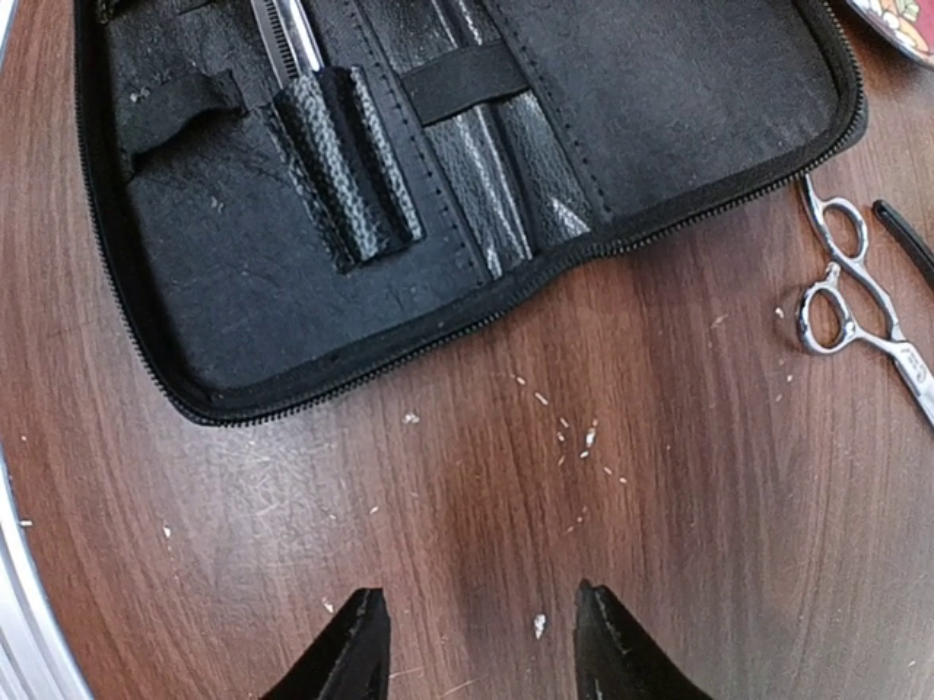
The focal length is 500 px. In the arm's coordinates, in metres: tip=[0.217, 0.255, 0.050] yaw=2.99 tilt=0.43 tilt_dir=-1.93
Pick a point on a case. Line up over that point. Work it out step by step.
Case: at (657, 88)
Going straight down, the gripper lands at: (468, 542)
Error right in the picture ~ 0.050 m
Error up in the picture ~ 0.123 m
Picture right, in the arm's axes = (cos(yaw), sin(yaw)) = (cos(2.99), sin(2.99)) = (-0.989, 0.151)
Picture up, in the arm's axes = (-sin(yaw), cos(yaw)) = (-0.151, -0.989)
Move = error right * picture right + error up * picture up = 0.050 * (-0.989, 0.151) + 0.123 * (-0.151, -0.989) = (-0.068, -0.114) m
New position = tip + move = (0.217, 0.255) + (-0.068, -0.114) = (0.149, 0.141) m
Distance to move = sqrt((-0.068)**2 + (-0.114)**2) = 0.133 m
Lined up before the move (within 0.02 m)? 0.133 >= 0.02, so no
